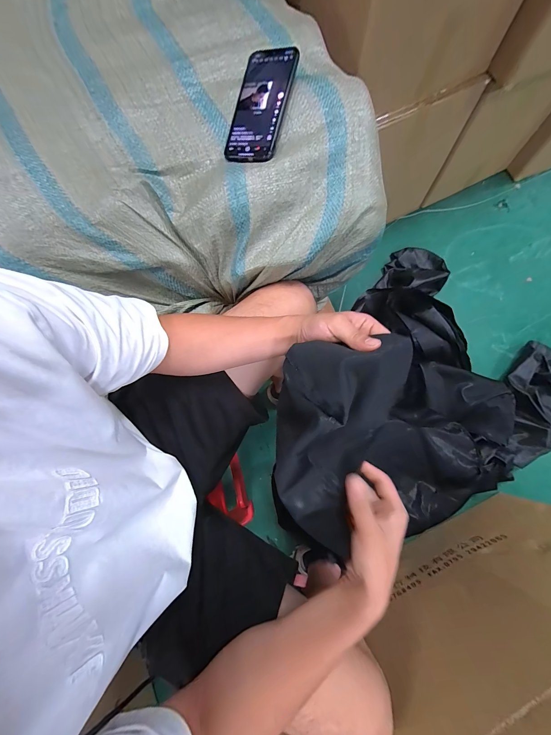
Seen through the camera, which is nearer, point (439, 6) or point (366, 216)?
point (366, 216)

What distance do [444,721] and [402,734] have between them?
59 mm

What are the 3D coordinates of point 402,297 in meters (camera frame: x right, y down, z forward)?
(0.407, -0.215, 0.900)

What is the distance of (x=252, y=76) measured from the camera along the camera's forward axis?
43.1cm

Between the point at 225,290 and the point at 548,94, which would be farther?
the point at 548,94

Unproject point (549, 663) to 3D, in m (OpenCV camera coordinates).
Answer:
(0.352, 0.381, 0.321)

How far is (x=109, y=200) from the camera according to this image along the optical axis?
42.9 centimetres

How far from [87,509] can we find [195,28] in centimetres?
65.4

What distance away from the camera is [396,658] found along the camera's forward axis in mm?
422

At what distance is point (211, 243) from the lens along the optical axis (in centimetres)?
43.3

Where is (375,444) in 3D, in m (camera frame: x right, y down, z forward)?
(0.247, 0.195, 0.666)

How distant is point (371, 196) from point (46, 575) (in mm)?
587

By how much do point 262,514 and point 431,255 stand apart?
104.6 cm

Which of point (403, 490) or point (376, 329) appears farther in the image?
point (403, 490)

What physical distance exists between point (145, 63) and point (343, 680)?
899 mm

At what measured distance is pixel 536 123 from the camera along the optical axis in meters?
0.940

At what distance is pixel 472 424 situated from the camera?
82.8cm

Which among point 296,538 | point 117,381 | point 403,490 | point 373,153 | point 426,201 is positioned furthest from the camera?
point 426,201

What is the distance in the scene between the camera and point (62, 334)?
245 mm

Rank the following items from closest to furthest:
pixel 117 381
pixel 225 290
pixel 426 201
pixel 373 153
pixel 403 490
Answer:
pixel 117 381
pixel 373 153
pixel 225 290
pixel 403 490
pixel 426 201

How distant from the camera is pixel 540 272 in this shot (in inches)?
40.27

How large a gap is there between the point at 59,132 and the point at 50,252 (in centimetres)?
16.8

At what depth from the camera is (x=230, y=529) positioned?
21.71 inches
